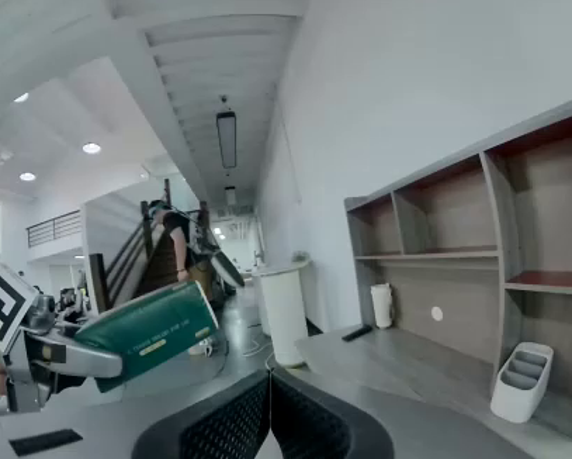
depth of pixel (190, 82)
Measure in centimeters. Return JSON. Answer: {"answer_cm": 173.0}
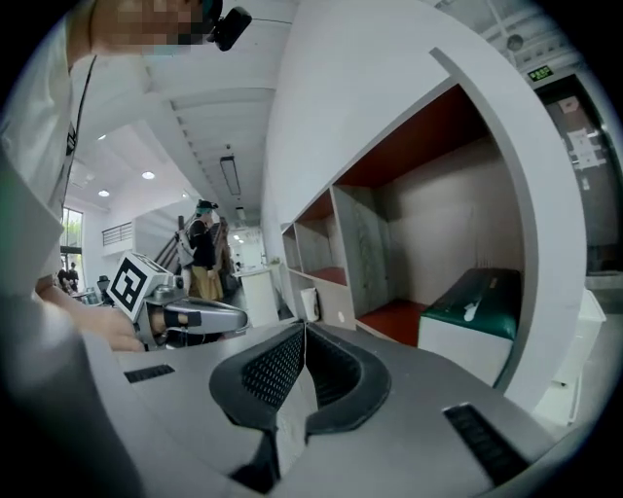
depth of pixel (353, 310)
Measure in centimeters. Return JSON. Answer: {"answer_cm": 27.0}
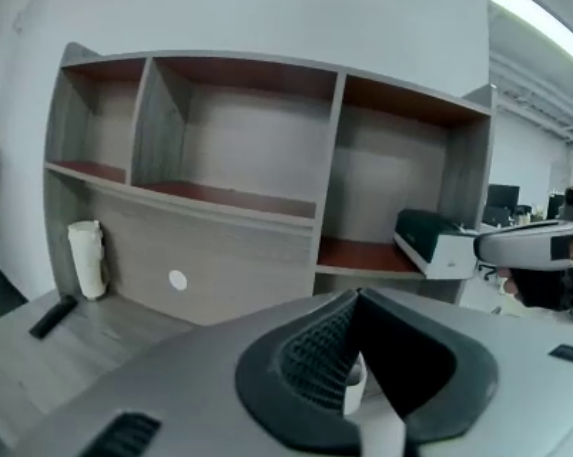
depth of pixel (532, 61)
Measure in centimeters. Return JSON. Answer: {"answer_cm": 104.0}
